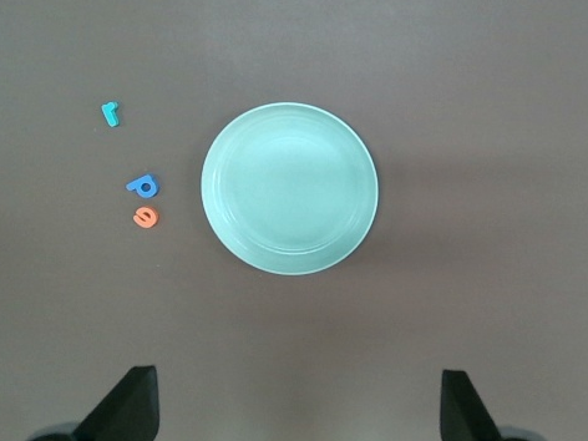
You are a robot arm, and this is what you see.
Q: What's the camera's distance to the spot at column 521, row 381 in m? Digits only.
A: 0.605
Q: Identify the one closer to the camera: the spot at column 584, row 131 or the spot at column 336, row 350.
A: spot at column 584, row 131
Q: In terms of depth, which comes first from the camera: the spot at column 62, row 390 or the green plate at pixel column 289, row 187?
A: green plate at pixel column 289, row 187
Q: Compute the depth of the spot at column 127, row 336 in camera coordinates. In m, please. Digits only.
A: 0.652
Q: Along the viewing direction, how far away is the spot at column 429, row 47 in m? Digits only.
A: 0.504
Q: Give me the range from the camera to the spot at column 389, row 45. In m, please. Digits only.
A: 0.509
